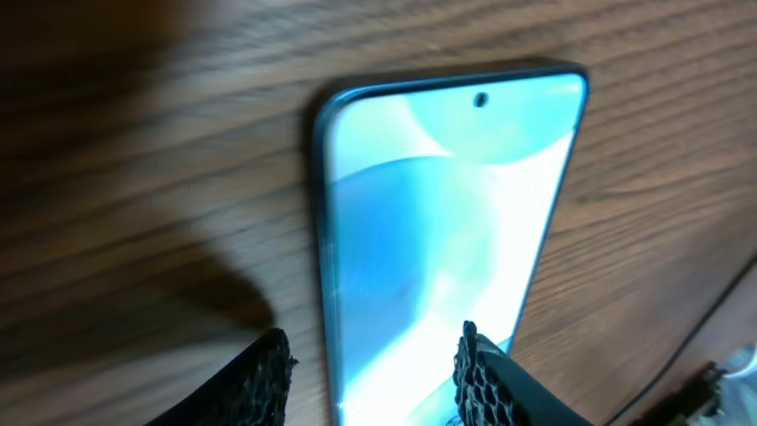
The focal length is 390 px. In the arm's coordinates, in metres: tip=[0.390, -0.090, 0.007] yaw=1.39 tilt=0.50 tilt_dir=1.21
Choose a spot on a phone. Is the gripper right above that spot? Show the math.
Phone: at (442, 147)
Going straight down, the gripper lands at: (356, 319)
Gap right in the picture ≈ 0.023 m
Gap up in the picture ≈ 0.046 m
Picture right, in the arm's axes = (cos(yaw), sin(yaw)) = (cos(1.39), sin(1.39)) = (0.180, 0.984)
Picture up, in the arm's axes = (-sin(yaw), cos(yaw)) = (-0.984, 0.180)
Move = gap right × picture right + gap up × picture up = 0.023 × (0.180, 0.984) + 0.046 × (-0.984, 0.180) = (-0.041, 0.031) m
Goal = tip + move = (0.390, -0.090) + (-0.041, 0.031) = (0.349, -0.059) m
Length of the move = √((-0.041)² + 0.031²) = 0.051 m
Lined up (within 0.02 m)? 0.051 ≥ 0.02, so no
